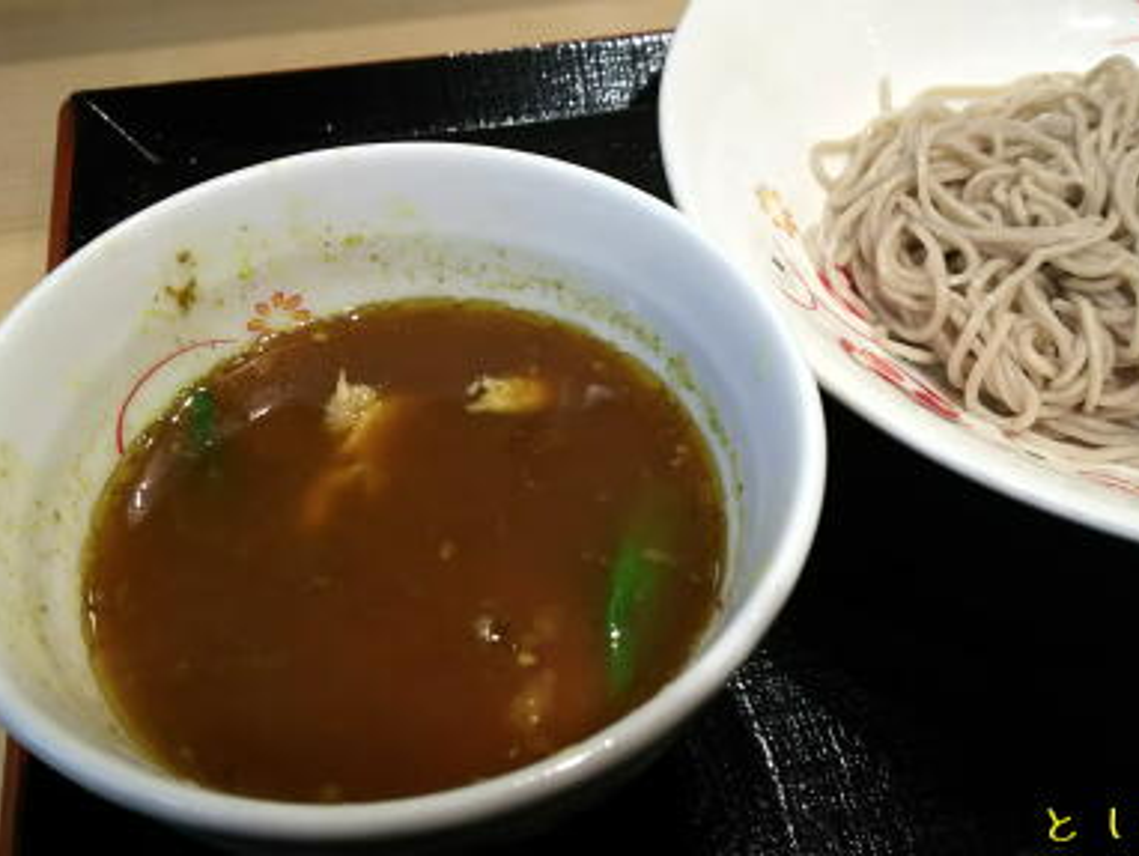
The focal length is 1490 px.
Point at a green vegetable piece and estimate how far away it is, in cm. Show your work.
Position in the image: (627, 603)
Edges: (615, 693), (639, 529)
Size in the image = √((639 - 615)² + (693 - 529)²) = 166 px
Actual size ≈ 2.7 cm
Distance = focal length · actual size / size in the image = 1490 · 2.7 / 166 = 24.2 cm
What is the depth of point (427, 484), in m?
0.26
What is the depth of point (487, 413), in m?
0.27
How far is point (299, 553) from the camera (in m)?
0.25
